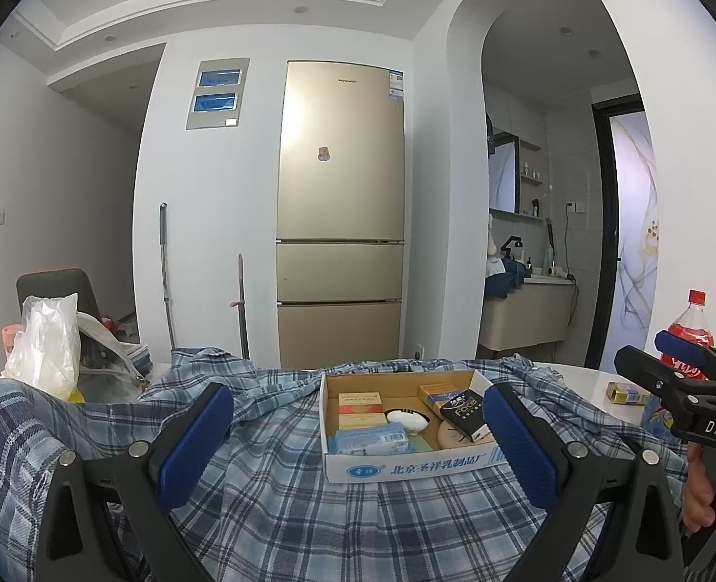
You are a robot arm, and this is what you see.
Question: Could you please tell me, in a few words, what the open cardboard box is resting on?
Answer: On the blue plaid cloth

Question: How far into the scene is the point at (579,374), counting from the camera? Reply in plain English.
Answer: Approximately 0.49 metres.

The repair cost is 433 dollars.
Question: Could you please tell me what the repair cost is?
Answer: 433 dollars

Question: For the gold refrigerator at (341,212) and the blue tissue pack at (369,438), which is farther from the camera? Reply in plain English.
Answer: The more distant is the gold refrigerator.

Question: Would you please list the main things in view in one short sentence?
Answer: In view are a refrigerator, an open cardboard box of small items, a plaid cloth, a plastic bag, a chair, a bottle with a red cap and a sink area.

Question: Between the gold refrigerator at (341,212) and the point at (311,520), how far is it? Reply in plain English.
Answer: Straight line: 1.09 metres.

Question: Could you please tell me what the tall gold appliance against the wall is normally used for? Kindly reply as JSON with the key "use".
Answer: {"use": "keeping food and drinks cold"}

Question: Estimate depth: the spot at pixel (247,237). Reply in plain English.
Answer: Looks like 1.57 metres.

